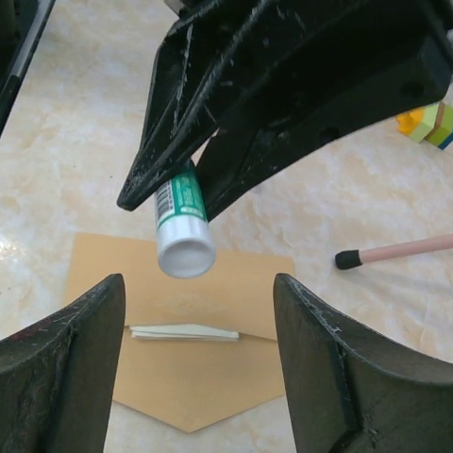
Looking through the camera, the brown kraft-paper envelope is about 0.339 m away.
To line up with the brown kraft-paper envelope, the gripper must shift left.
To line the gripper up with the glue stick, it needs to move 0.004 m to the left.
